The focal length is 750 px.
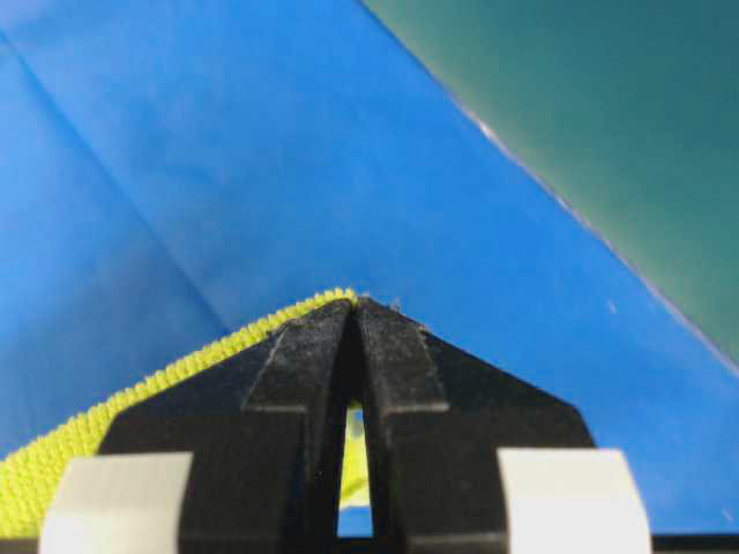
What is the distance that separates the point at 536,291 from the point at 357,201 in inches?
3.84

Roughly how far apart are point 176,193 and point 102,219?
3.8 centimetres

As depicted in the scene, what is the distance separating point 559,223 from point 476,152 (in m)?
0.056

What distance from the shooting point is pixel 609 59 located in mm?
376

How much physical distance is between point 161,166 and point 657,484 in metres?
0.277

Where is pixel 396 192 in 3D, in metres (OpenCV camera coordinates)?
(0.016, -0.048, 0.375)

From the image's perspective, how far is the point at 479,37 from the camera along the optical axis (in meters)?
0.413

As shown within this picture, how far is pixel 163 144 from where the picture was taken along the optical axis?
15.22 inches

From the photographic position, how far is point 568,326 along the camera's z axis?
1.134ft

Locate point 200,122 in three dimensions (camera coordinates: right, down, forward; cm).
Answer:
(-8.6, -8.6, 39.1)

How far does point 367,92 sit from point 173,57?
0.108 meters

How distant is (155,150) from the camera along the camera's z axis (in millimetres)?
385

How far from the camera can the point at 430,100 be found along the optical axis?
15.61 inches

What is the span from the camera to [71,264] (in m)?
0.362

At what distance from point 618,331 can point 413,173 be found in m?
0.125

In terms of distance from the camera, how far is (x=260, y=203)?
0.373m

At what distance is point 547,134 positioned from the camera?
38.7cm

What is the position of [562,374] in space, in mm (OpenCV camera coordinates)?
(89, 39, 336)
